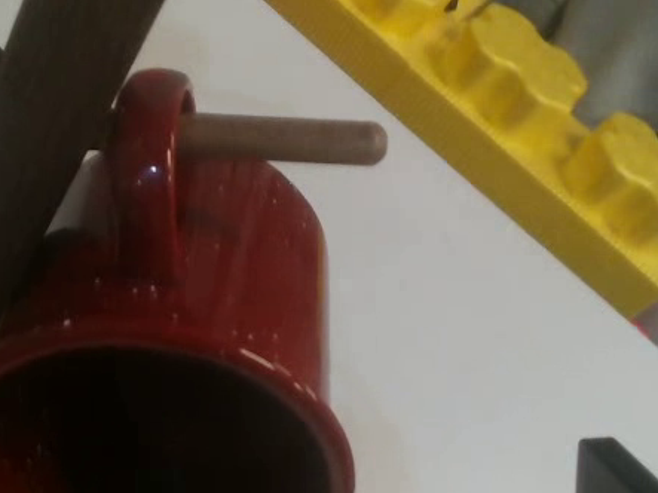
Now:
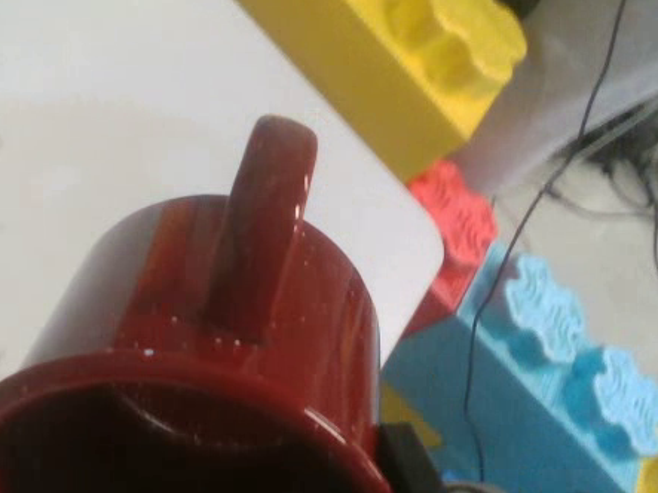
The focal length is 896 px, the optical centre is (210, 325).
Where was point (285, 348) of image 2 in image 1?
moved
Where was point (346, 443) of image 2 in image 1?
moved
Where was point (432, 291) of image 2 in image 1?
hidden
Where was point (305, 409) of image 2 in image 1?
moved
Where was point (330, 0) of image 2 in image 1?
[499, 164]
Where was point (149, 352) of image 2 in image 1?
moved
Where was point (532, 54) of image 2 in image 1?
out of view
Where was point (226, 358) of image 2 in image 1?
moved
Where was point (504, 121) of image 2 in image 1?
out of view
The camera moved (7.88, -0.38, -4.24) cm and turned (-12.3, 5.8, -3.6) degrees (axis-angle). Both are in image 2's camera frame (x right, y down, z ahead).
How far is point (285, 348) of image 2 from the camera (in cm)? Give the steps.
In image 1: it moved, so can't triangulate
Depth by eye ~ 15.0 cm
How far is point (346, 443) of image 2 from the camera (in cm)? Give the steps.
In image 1: it moved, so can't triangulate
Depth by eye ~ 14.2 cm
